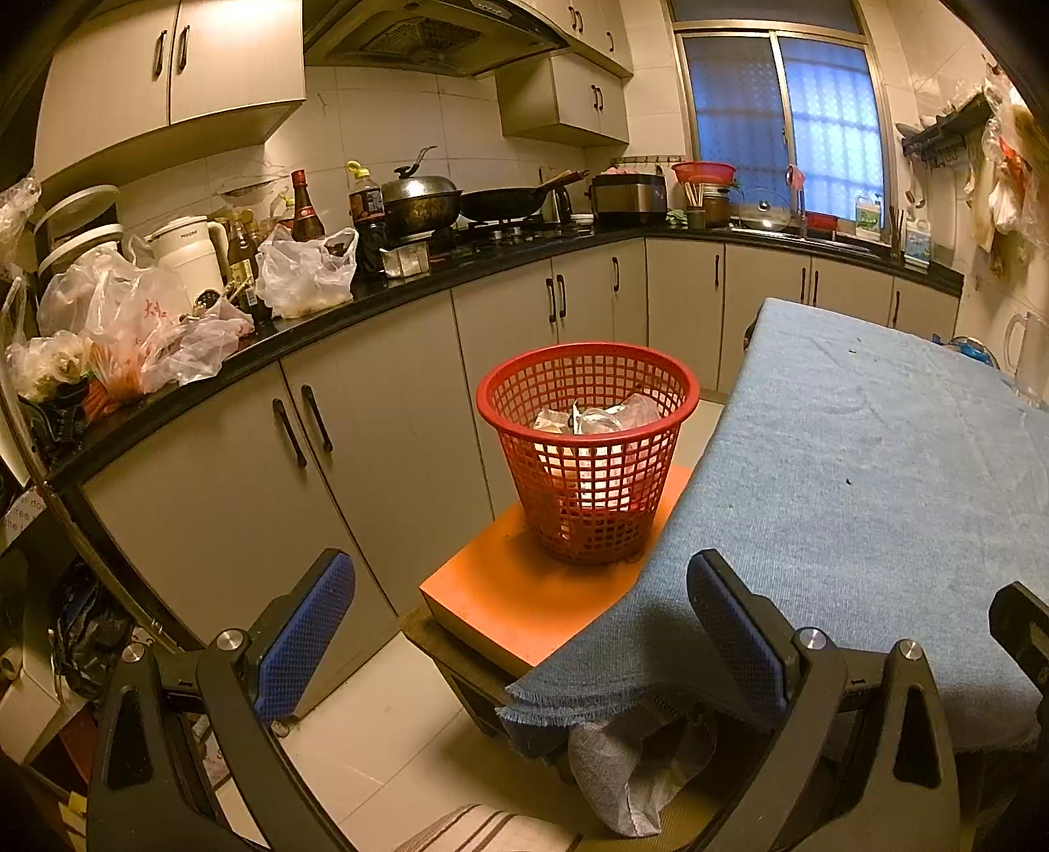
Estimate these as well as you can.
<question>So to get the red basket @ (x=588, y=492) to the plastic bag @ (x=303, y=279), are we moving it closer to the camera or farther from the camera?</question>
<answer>Farther</answer>
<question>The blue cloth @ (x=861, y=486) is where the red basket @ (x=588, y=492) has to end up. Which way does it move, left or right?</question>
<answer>Right</answer>
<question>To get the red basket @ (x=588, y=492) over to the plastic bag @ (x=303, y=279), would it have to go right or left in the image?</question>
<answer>Left</answer>
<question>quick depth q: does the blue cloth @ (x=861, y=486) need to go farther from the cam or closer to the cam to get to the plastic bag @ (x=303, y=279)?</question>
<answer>Farther</answer>
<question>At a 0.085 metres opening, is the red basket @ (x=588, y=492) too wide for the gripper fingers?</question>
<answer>Yes</answer>
